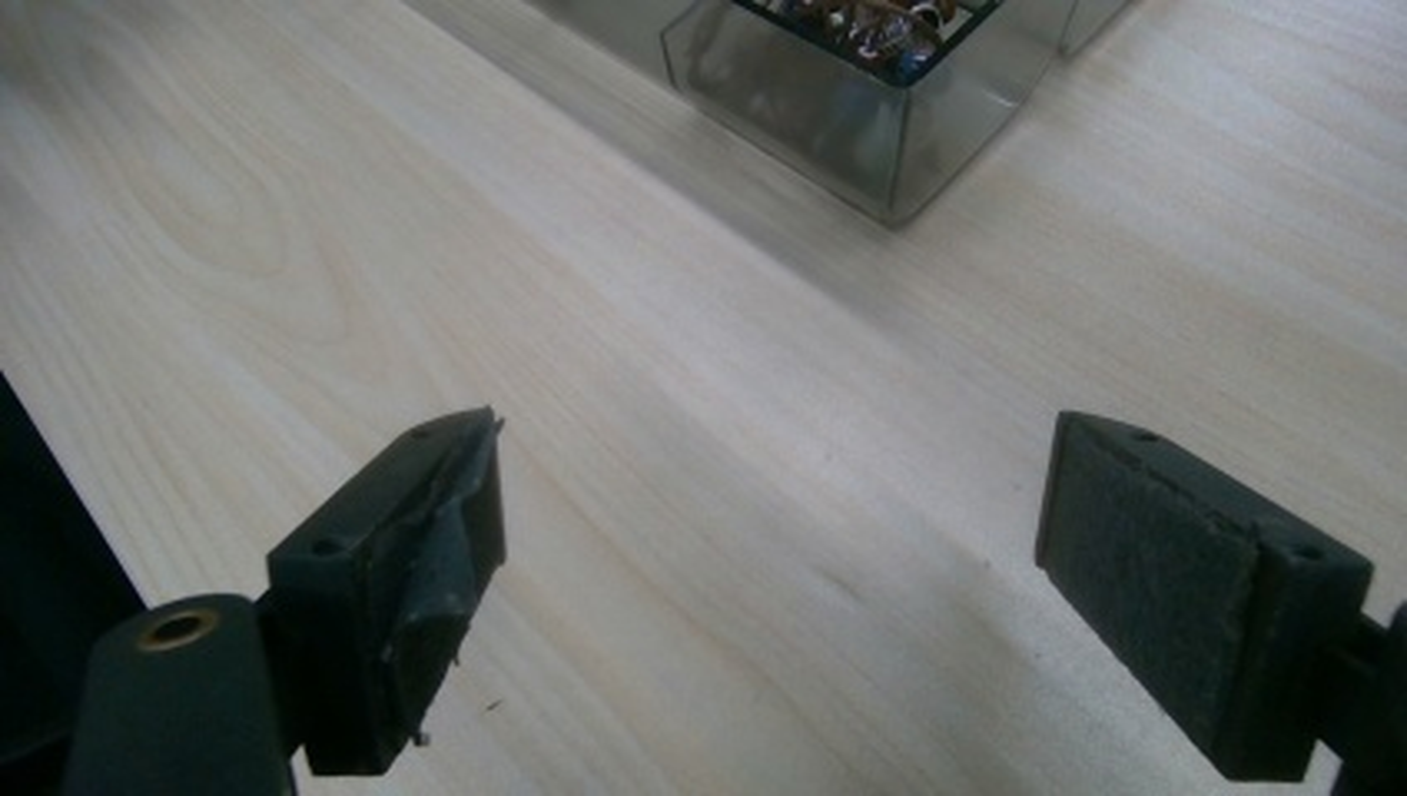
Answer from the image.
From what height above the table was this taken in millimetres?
133
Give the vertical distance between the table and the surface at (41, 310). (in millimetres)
0
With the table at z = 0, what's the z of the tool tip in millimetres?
27
